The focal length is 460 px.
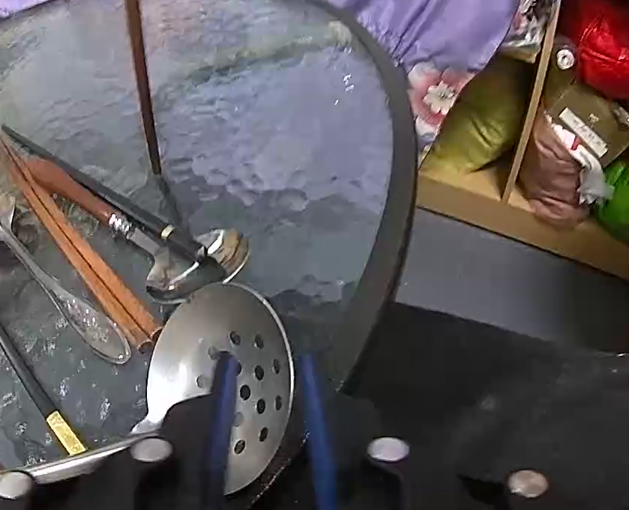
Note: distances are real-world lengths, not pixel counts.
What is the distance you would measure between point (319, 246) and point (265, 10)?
0.308 m

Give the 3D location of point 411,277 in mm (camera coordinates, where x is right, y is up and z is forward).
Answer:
(226, -53, 1057)

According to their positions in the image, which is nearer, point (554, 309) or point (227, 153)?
point (227, 153)

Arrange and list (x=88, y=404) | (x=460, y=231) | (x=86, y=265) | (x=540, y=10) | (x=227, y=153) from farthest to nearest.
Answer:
(x=460, y=231), (x=540, y=10), (x=227, y=153), (x=86, y=265), (x=88, y=404)

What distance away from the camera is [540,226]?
1.033m

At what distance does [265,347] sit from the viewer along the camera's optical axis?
0.144 meters

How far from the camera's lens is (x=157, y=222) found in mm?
211

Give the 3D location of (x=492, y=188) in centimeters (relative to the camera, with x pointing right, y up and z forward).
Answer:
(44.0, 16.1, 106.6)

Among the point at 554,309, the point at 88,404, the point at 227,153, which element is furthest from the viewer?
the point at 554,309

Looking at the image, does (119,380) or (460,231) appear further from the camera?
(460,231)

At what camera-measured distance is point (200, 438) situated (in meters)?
0.085

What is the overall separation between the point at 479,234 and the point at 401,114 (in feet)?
3.060

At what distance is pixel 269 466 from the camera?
0.142m

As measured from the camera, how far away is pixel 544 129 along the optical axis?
2.881 ft

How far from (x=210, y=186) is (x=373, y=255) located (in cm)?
9.6

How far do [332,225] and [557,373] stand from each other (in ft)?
0.442

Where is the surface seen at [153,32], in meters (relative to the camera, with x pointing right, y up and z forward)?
(-0.154, 0.218, 0.391)

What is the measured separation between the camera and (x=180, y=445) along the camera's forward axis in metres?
0.083

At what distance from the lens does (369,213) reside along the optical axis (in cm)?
22.1

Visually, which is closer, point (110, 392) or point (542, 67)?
point (110, 392)

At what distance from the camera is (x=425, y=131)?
0.865 metres

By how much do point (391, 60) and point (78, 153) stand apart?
0.762 feet

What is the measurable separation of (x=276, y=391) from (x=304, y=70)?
248mm
